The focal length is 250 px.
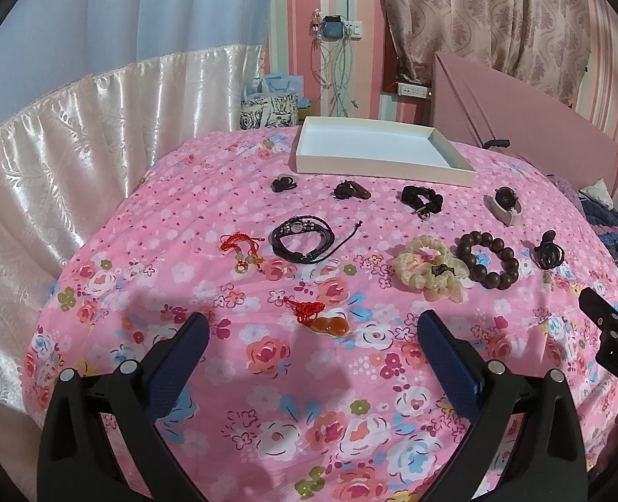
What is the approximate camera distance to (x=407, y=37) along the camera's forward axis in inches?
29.75

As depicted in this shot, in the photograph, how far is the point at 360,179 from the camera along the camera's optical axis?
0.401m

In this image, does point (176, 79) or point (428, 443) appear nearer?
point (428, 443)

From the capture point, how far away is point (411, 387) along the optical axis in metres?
0.170

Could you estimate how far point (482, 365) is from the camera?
0.211ft

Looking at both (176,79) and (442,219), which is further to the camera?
(176,79)

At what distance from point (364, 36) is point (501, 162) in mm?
852

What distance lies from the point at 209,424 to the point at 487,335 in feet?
0.841

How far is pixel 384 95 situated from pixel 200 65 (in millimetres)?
875

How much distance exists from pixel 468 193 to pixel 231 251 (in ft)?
1.308

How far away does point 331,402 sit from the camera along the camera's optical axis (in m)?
0.165

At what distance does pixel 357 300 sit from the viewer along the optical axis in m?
0.234

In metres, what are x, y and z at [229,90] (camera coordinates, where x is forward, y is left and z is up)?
(0.579, 0.222, 0.442)

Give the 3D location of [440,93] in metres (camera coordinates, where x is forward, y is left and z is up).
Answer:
(0.871, -0.588, 0.701)

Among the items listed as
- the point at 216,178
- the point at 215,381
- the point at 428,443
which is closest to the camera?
the point at 428,443

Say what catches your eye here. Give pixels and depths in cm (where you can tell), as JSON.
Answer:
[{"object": "empty white tray", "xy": [384, 171], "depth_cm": 39.5}, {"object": "black cord bracelet", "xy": [305, 237]}, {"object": "cream curtain", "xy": [64, 153]}, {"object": "cream scrunchie", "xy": [429, 266], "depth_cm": 24.9}, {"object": "brown bead bracelet", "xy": [487, 258]}, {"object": "red charm", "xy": [242, 250], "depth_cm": 28.3}]

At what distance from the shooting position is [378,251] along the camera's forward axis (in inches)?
11.05

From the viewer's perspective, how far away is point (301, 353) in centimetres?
19.7
